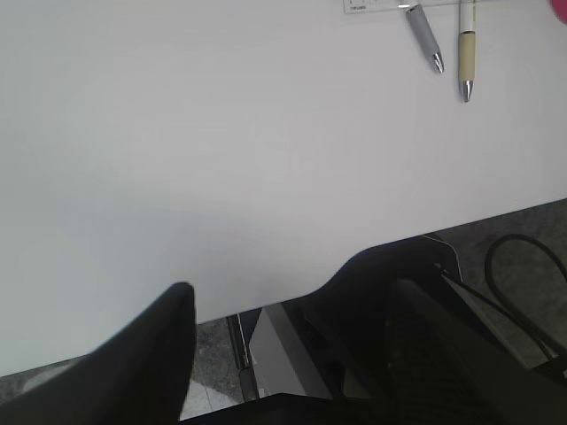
how much left or right till im lined up with the beige pen
=> 14.2 centimetres to the right
how far is the beige pen in front of gripper along the direction its pointing
=> 27.3 centimetres
In the camera on the hand, the beige pen is how much up or down from the gripper center line?
=> 6.7 centimetres up
